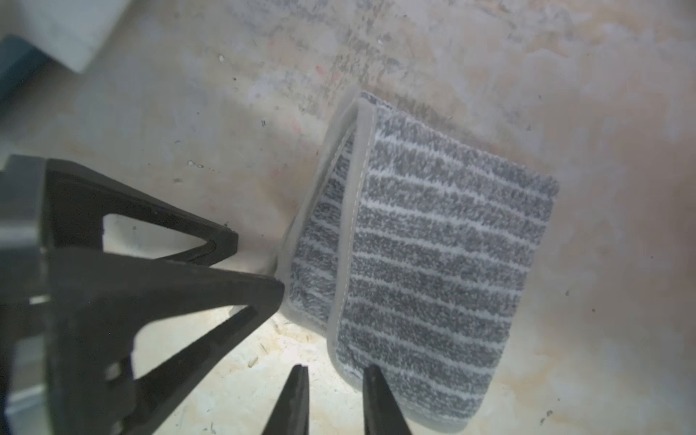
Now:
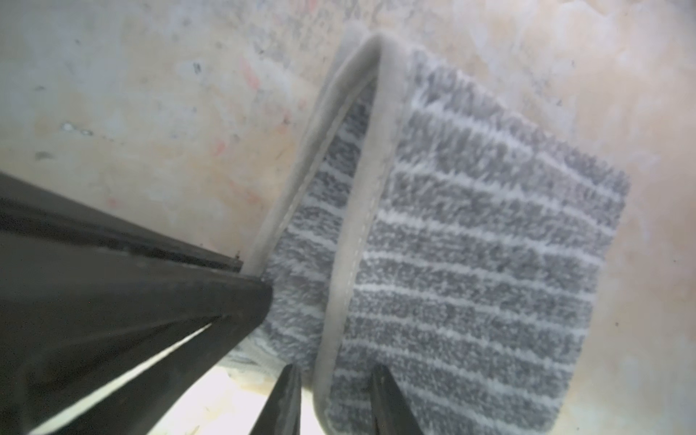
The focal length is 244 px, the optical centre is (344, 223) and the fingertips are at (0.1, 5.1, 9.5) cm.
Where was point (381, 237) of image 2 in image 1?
[365, 217]
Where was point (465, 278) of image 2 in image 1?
[430, 251]
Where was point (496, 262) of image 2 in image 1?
[449, 238]
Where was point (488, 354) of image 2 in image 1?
[454, 314]
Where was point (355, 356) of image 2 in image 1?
[356, 310]
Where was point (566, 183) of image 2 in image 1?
[491, 185]
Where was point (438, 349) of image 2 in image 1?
[416, 309]
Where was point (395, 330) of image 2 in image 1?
[384, 292]
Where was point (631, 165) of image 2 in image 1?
[597, 175]
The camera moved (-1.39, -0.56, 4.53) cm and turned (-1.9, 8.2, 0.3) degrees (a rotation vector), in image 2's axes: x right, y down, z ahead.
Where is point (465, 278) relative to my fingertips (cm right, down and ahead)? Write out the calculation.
Same point in image 1: (430, 251)
Lens distortion: small
Corrected for the turn = (430, 251) rotated by (1.9, -8.2, -0.3) degrees = (392, 242)
Disparity in x = 392 − 465 = -73 px
Pixels from centre = 392 − 344 = 48 px
Depth = (focal length × move right − pixels from centre × move ahead) ÷ disparity = (244 × (-1.39) − 48 × 4.53) ÷ (-73) = (-339.16 − 217.44) ÷ (-73) = -556.6 ÷ (-73) = 7.6 cm
Right of the camera = (x − centre x) × depth ÷ focal length = (465 − 344) × 7.6 ÷ 244 = 3.8 cm
Down from the camera = (y − centre y) × depth ÷ focal length = (278 − 223) × 7.6 ÷ 244 = 1.7 cm
From the fingertips = (right, down, depth) − fingertips = (3.8, 1.7, 7.6) − (0.1, 5.1, 9.5) = (3.7, -3.4, -1.9) cm
Is that point where the fingertips would close? no
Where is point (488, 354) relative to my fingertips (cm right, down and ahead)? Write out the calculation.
Same point in image 1: (454, 314)
Lens distortion: small
Corrected for the turn = (454, 314) rotated by (1.9, -8.2, -0.3) degrees = (414, 300)
Disparity in x = 414 − 488 = -74 px
Pixels from centre = 414 − 344 = 70 px
Depth = (focal length × move right − pixels from centre × move ahead) ÷ disparity = (244 × (-1.39) − 70 × 4.53) ÷ (-74) = (-339.16 − 317.1) ÷ (-74) = -656.26 ÷ (-74) = 8.9 cm
Right of the camera ≈ 5.3 cm
Down from the camera ≈ 4.4 cm
From the fingertips = (right, down, depth) − fingertips = (5.3, 4.4, 8.9) − (0.1, 5.1, 9.5) = (5.2, -0.7, -0.6) cm
Is that point where the fingertips would close? no
